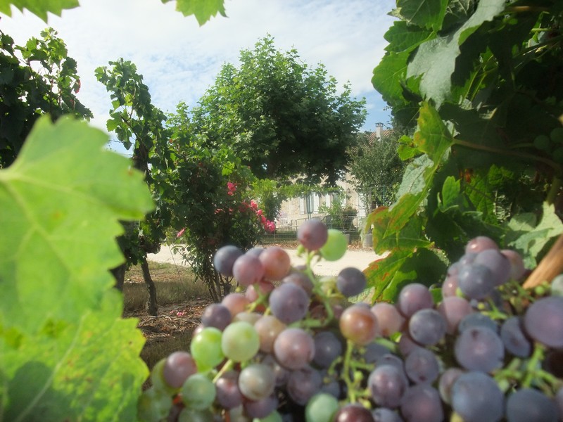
Q: distance between the green grape located at column 207, row 349 and the purple grape located at column 479, row 349 (millimetres)?
Answer:
77 millimetres
What's the camera depth reading for the purple grape located at column 479, row 349 (millimetres)?
Answer:
188 millimetres
How wide is the green grape located at column 207, row 349, for grasping purposes (millimetres)?
Answer:
13 millimetres
Tell me the width of the purple grape located at column 479, row 349 in the real world. Give it in millimetres.
Answer:
14 millimetres
